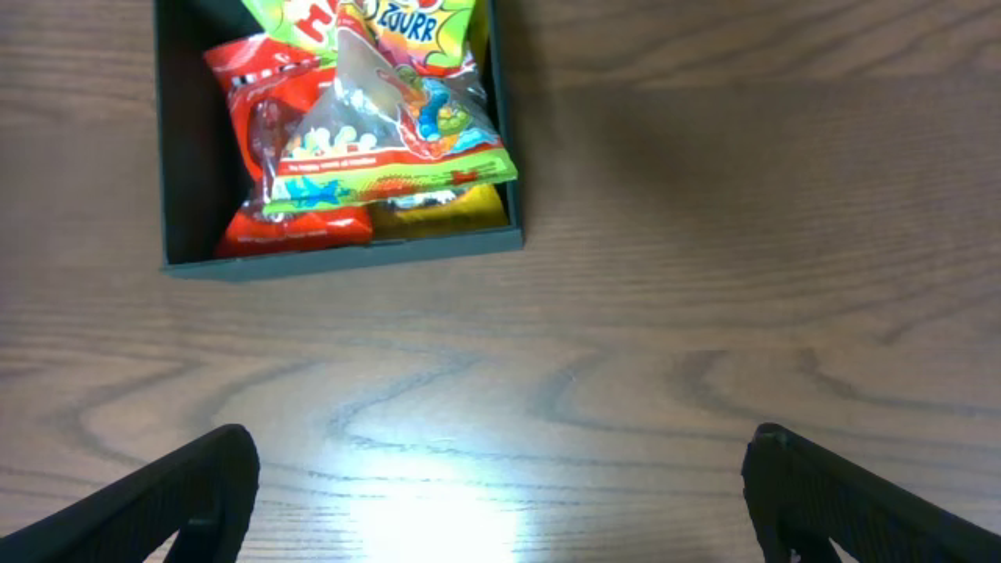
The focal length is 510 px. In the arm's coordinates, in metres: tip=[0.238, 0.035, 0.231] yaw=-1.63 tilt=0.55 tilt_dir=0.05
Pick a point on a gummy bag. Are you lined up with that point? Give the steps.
Gummy bag: pixel (394, 138)
Where the gripper would land: (519, 374)
Offset right in the picture ≈ -0.061 m
Offset up in the picture ≈ 0.123 m
Picture right, in the arm's axes = (cos(yaw), sin(yaw)) = (cos(-1.63), sin(-1.63)) = (-0.059, -0.998)
Picture up, in the arm's axes = (-sin(yaw), cos(yaw)) = (0.998, -0.059)
Move = offset right * picture right + offset up * picture up = -0.061 * (-0.059, -0.998) + 0.123 * (0.998, -0.059) = (0.126, 0.054) m
Goal = tip + move = (0.238, 0.035) + (0.126, 0.054) = (0.364, 0.089) m
Distance to move = sqrt(0.126^2 + 0.054^2) = 0.137 m
Lined up (within 0.02 m)? 0.137 >= 0.02, so no
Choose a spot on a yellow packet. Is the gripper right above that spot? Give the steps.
Yellow packet: pixel (435, 213)
Where the gripper would land: (519, 374)
Offset right in the picture ≈ -0.051 m
Offset up in the picture ≈ 0.099 m
Picture right, in the arm's axes = (cos(yaw), sin(yaw)) = (cos(-1.63), sin(-1.63)) = (-0.059, -0.998)
Picture up, in the arm's axes = (-sin(yaw), cos(yaw)) = (0.998, -0.059)
Move = offset right * picture right + offset up * picture up = -0.051 * (-0.059, -0.998) + 0.099 * (0.998, -0.059) = (0.102, 0.045) m
Goal = tip + move = (0.238, 0.035) + (0.102, 0.045) = (0.340, 0.080) m
Distance to move = sqrt(0.102^2 + 0.045^2) = 0.111 m
Lined up (within 0.02 m)? 0.111 >= 0.02, so no
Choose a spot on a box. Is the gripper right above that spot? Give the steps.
Box: pixel (204, 174)
Where the gripper would land: (519, 374)
Offset right in the picture ≈ -0.200 m
Offset up in the picture ≈ 0.124 m
Picture right, in the arm's axes = (cos(yaw), sin(yaw)) = (cos(-1.63), sin(-1.63)) = (-0.059, -0.998)
Picture up, in the arm's axes = (-sin(yaw), cos(yaw)) = (0.998, -0.059)
Move = offset right * picture right + offset up * picture up = -0.200 * (-0.059, -0.998) + 0.124 * (0.998, -0.059) = (0.136, 0.192) m
Goal = tip + move = (0.238, 0.035) + (0.136, 0.192) = (0.374, 0.227) m
Distance to move = sqrt(0.136^2 + 0.192^2) = 0.235 m
Lined up (within 0.02 m)? 0.235 >= 0.02, so no
